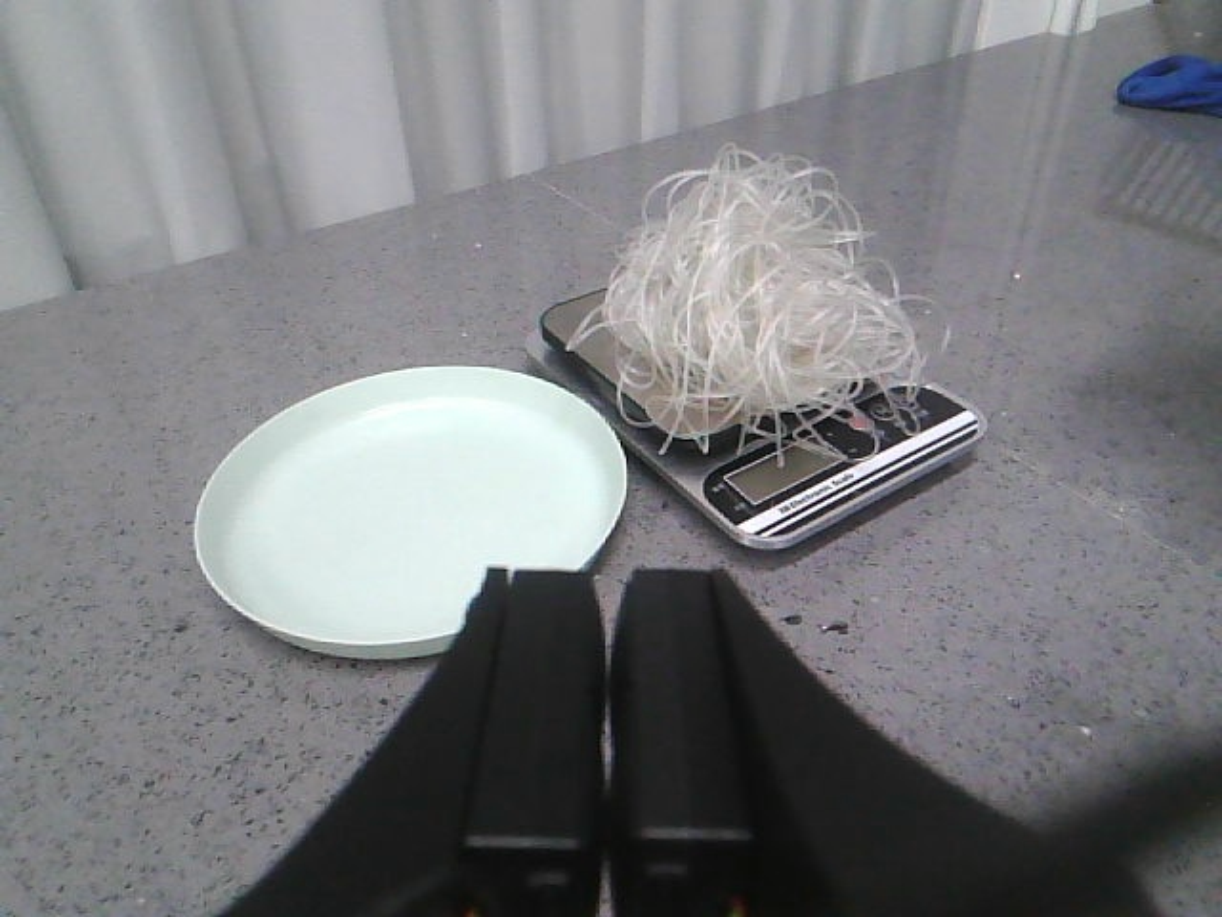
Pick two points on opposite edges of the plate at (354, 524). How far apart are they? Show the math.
True size ≈ 18.0 cm
Edges: (233, 607), (582, 401)
Apparent size = √((582 − 233)² + (607 − 401)²) = 405 px
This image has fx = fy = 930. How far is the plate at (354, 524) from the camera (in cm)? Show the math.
Distance from the camera = focal length × true size / apparent size = 930 × 18.0 / 405 = 41.3 cm
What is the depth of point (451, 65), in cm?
72.0
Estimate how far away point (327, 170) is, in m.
0.688
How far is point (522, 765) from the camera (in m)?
0.079
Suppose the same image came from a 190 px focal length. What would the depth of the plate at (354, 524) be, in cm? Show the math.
Distance from the camera = focal length × true size / apparent size = 190 × 18.0 / 405 = 8.4 cm
